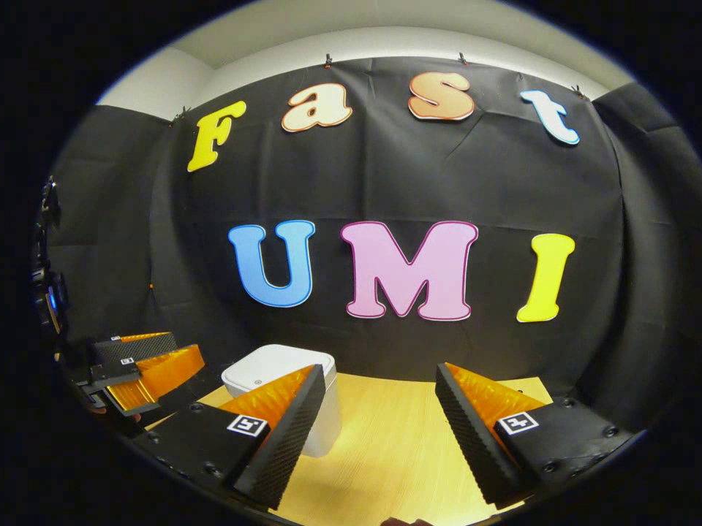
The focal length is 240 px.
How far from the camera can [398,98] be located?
542mm

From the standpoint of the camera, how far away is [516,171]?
485mm

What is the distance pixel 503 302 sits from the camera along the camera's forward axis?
561 mm

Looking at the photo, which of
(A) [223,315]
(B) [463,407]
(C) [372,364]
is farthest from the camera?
(A) [223,315]

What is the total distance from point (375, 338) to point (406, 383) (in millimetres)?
238

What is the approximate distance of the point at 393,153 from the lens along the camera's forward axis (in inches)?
22.89

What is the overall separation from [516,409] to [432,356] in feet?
2.220

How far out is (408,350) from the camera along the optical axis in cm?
68.1

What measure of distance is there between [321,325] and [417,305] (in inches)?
12.77

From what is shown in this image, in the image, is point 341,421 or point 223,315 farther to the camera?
point 223,315

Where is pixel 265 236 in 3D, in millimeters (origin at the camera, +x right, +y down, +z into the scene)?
(-284, -101, 745)

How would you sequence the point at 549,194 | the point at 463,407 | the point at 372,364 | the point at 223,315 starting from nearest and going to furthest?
the point at 463,407 → the point at 549,194 → the point at 372,364 → the point at 223,315

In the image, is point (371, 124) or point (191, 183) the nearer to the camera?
point (371, 124)

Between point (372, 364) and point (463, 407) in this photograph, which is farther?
point (372, 364)

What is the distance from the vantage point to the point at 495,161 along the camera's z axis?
1.641 ft

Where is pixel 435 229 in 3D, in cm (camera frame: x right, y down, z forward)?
(21.8, -9.9, 57.9)

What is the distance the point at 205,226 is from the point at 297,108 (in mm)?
621

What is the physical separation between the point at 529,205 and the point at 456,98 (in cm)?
42.5

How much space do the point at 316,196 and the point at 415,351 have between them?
62.0 cm

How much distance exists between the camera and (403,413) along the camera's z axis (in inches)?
21.86

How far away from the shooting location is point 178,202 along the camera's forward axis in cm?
85.0

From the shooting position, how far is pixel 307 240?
69.8 cm

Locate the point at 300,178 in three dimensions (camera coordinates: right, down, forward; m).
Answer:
(-0.160, -0.294, 0.675)
